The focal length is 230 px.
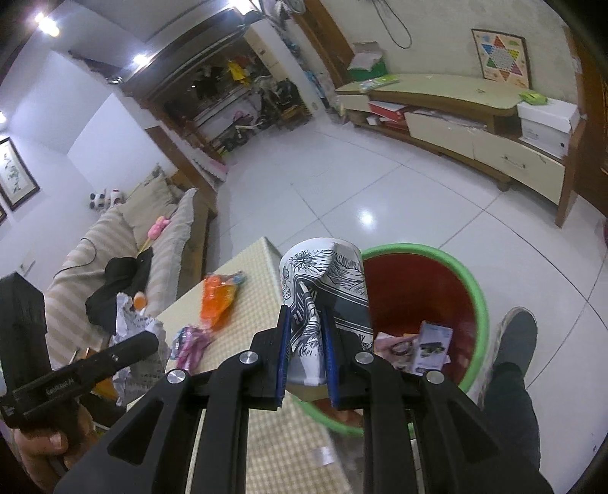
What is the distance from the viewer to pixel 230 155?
385.1 cm

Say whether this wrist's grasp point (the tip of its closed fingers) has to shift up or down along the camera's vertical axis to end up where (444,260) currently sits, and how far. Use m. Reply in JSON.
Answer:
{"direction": "up", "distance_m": 0.031}

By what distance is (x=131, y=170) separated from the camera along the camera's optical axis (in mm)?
1634

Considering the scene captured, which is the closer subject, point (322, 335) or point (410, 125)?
point (322, 335)

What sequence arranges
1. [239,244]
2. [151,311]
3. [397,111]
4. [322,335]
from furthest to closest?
[239,244]
[397,111]
[151,311]
[322,335]

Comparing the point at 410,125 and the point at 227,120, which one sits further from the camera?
the point at 227,120

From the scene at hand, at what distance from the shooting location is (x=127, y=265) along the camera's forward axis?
3.495 feet

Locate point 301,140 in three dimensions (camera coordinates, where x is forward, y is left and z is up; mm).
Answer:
(2331, 24, 1255)

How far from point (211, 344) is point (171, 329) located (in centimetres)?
18.6

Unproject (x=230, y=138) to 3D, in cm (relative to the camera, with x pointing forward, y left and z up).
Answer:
(397.2, 143.7, 227.4)

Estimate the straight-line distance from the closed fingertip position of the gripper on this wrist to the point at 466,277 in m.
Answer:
0.19

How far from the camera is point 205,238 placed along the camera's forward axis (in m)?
1.70

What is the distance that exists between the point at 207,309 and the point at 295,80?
10.154 feet

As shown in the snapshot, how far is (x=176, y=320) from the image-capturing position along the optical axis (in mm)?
504

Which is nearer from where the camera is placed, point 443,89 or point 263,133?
point 443,89

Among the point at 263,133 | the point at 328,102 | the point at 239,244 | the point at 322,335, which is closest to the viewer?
the point at 322,335

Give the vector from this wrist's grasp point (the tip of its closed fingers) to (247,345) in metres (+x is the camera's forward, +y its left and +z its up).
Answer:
(0.220, 0.091, -0.109)

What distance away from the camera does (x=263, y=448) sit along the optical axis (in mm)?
220

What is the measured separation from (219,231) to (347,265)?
6.169 ft

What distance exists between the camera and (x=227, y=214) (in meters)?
2.00

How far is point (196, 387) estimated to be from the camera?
2.52 inches

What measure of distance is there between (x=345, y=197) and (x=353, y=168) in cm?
29.6

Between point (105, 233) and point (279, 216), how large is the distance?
1.31m

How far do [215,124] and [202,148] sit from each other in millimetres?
1141

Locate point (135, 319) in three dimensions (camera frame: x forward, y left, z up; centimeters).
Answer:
(14.9, 13.8, -5.2)

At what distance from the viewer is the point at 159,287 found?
85.7 cm

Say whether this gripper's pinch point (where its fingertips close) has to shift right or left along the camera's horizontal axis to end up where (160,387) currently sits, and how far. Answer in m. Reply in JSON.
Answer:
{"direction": "left", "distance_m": 0.047}
